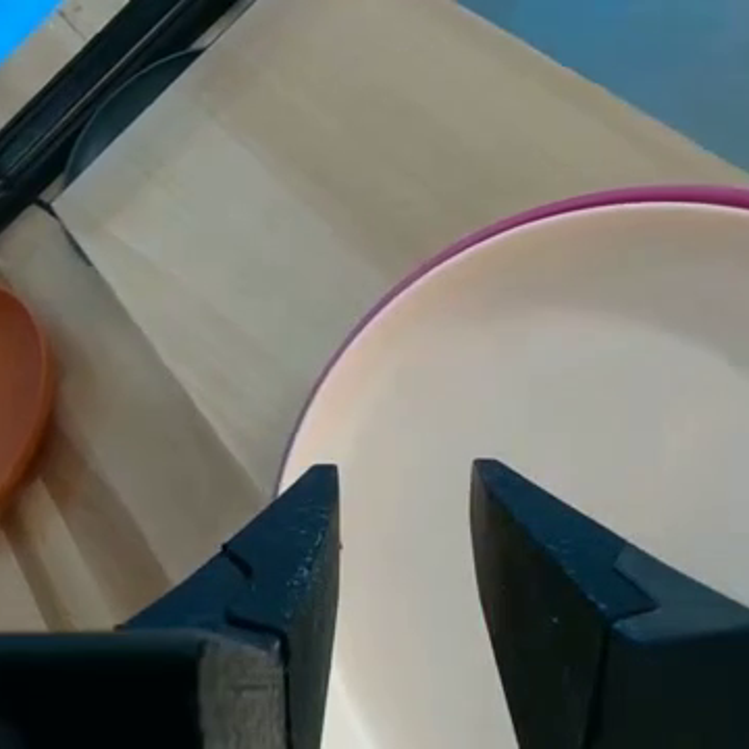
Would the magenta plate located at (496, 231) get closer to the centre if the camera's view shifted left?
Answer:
no
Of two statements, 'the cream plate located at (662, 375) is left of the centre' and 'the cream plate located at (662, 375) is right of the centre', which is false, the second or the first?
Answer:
the first
